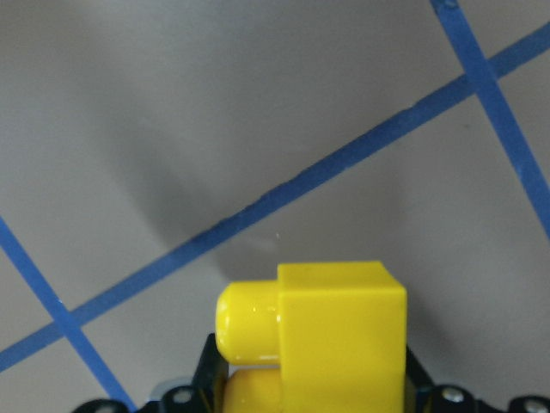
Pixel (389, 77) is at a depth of 7.2 inches.
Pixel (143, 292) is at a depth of 8.3 inches.
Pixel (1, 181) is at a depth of 8.0 inches.
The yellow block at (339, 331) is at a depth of 4.6 inches.
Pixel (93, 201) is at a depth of 8.0 inches.
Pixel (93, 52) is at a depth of 7.4 inches.
